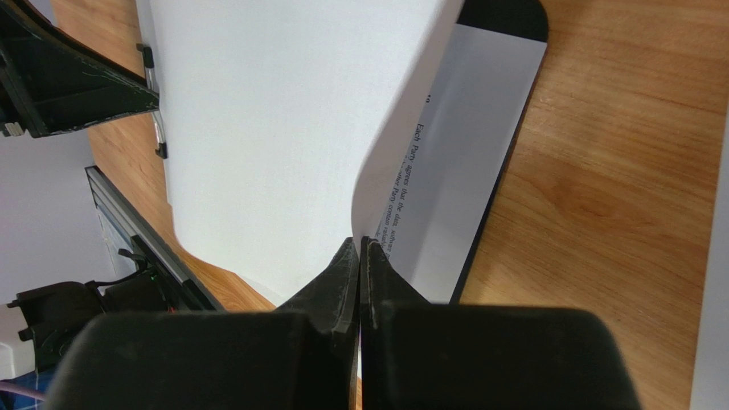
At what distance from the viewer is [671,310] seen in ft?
0.365

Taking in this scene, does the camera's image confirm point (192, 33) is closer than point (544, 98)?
No

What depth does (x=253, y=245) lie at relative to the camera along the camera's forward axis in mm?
282

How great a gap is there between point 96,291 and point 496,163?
501 mm

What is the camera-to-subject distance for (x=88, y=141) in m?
0.628

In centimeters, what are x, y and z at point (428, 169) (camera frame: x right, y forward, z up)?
(2.9, 15.5, 1.4)

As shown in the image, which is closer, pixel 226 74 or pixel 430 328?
pixel 430 328

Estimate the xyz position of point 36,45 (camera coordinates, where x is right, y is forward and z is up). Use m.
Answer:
(-0.212, 0.238, 0.104)

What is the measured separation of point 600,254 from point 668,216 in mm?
22

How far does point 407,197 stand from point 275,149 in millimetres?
97

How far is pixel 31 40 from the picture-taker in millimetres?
236

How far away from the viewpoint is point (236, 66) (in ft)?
0.734

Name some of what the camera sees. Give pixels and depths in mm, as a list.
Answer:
- white paper sheet (274,128): 219 mm

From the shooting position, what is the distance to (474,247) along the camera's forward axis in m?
0.152

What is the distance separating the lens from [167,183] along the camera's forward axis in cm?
37.2

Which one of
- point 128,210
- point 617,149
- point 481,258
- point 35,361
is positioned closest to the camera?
point 617,149

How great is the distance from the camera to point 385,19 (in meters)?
0.146

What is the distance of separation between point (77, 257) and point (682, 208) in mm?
883
